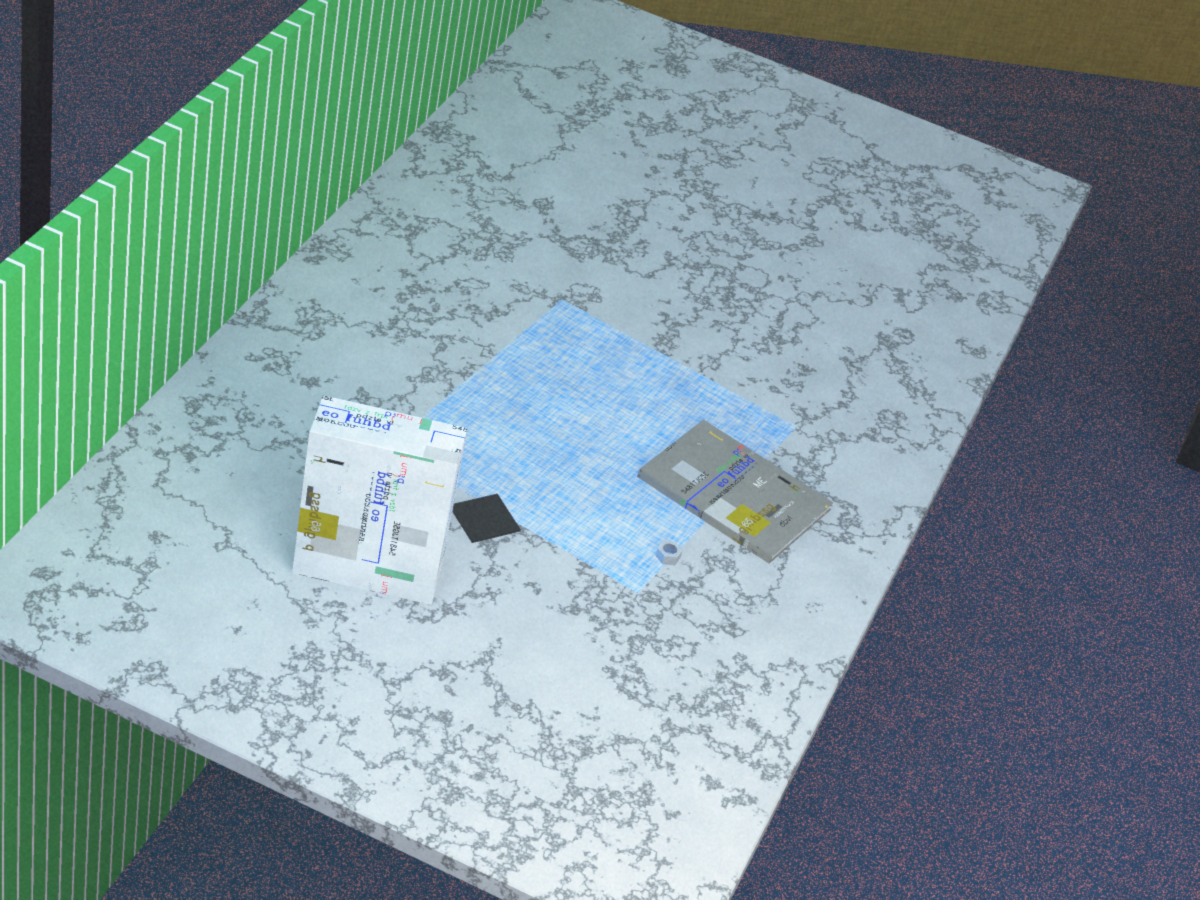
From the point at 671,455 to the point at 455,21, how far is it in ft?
2.527

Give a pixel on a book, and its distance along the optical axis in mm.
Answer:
(735,490), 2738 mm

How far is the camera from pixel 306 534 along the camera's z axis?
248.6 cm

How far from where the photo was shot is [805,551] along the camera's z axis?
2.699 m

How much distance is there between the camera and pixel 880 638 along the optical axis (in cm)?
391.6

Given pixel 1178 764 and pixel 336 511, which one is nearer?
pixel 336 511

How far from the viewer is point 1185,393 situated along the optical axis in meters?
4.574

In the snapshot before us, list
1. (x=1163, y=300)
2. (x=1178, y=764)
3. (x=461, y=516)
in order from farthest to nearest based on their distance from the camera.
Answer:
(x=1163, y=300) → (x=1178, y=764) → (x=461, y=516)

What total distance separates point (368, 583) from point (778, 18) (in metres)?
3.061

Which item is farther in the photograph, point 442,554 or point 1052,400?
point 1052,400

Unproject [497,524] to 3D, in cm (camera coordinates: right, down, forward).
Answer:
(-11.8, 8.5, 263.7)

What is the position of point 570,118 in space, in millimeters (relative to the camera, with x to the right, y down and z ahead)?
(-42, -473, 3278)

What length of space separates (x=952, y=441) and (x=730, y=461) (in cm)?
31.2

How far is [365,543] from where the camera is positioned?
248.3cm

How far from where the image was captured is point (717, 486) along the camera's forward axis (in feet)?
8.980

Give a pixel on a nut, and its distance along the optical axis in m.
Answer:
[671,549], 2.654 m

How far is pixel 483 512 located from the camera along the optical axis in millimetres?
2648

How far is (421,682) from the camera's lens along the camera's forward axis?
8.022 feet

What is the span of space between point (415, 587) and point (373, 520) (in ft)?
0.337
